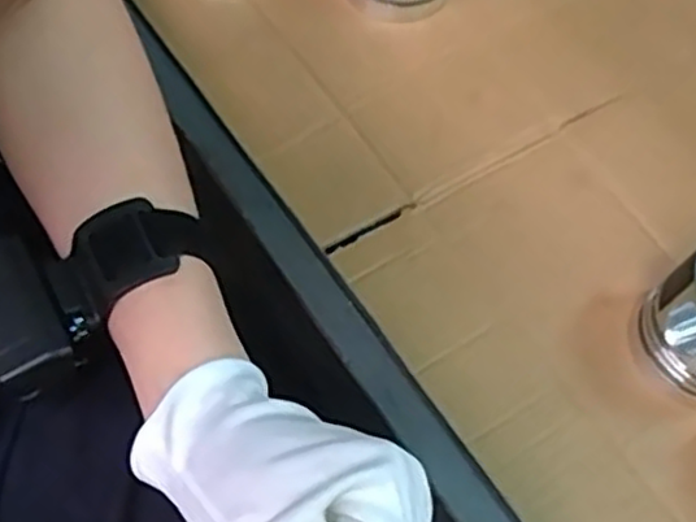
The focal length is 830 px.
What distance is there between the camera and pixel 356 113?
0.736 m

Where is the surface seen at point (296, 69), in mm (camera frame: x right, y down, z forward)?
(-49, -168, 754)

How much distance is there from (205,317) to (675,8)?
708 mm

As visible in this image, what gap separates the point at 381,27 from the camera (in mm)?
780

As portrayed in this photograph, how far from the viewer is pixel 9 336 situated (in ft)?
1.003

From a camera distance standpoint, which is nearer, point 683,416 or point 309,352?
point 309,352

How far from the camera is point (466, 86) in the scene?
2.437ft

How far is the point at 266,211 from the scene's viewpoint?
39.2 centimetres

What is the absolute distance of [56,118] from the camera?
0.342 m

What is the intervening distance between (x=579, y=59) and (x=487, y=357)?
312mm

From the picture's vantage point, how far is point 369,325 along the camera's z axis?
0.365m

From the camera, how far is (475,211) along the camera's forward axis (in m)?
0.674

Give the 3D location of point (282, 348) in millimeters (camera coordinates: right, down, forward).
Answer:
(-30, 39, 361)

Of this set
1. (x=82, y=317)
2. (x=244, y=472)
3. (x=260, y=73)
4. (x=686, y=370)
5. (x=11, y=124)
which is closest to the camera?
(x=244, y=472)

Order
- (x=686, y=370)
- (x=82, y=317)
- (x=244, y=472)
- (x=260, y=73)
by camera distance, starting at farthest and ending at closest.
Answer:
(x=260, y=73), (x=686, y=370), (x=82, y=317), (x=244, y=472)

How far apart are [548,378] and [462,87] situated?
0.872 feet

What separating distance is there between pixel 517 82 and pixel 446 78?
0.064 metres

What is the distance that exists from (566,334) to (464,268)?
0.090m

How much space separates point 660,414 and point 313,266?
35.3 centimetres

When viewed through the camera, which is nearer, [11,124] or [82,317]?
[82,317]

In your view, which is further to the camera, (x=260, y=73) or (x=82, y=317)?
(x=260, y=73)

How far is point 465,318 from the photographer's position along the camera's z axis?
2.116ft

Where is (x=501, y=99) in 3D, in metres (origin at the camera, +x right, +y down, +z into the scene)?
(0.127, -0.135, 0.743)
